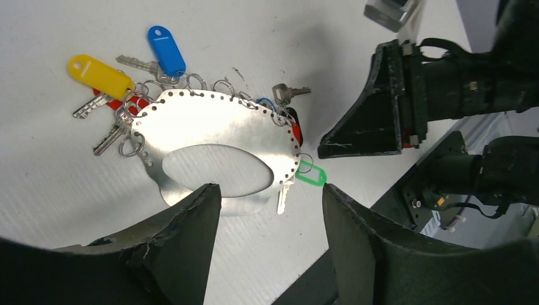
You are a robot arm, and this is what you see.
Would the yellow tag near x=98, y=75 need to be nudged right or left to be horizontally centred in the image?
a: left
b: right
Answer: b
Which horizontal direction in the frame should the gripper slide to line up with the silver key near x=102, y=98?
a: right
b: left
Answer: b
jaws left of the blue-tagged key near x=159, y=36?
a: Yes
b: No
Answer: b
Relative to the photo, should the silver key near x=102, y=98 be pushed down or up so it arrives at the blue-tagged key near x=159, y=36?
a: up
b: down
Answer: a
